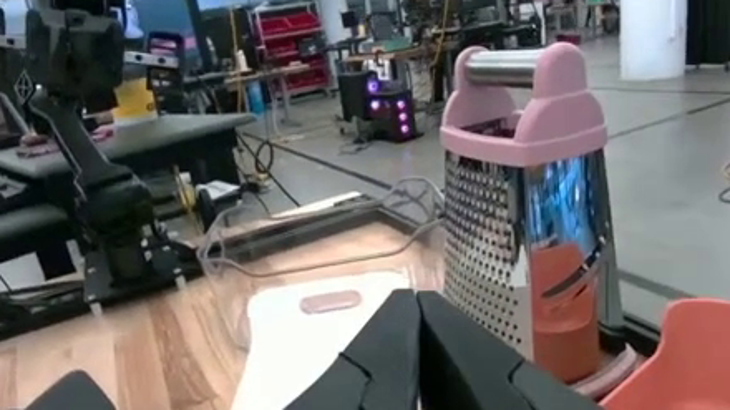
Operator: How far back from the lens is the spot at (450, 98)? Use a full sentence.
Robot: The distance from the camera to the spot at (450, 98) is 42.7 centimetres.
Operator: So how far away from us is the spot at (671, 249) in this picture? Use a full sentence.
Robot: The distance between the camera and the spot at (671, 249) comes out to 245.5 centimetres.
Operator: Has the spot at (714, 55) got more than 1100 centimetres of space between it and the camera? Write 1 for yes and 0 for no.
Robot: 0
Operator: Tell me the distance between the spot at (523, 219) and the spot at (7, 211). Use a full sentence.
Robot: From the spot at (523, 219) to the spot at (7, 211) it is 101.2 centimetres.
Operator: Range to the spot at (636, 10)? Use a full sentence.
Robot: The camera is separated from the spot at (636, 10) by 574.8 centimetres.
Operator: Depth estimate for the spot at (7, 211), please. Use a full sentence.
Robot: As far as I can tell, the spot at (7, 211) is 100.7 centimetres from the camera.
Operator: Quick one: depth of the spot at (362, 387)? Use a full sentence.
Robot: From the viewpoint of this photo, the spot at (362, 387) is 6.5 centimetres away.
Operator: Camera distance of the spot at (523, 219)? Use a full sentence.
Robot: From the lens, the spot at (523, 219) is about 35.8 centimetres away.
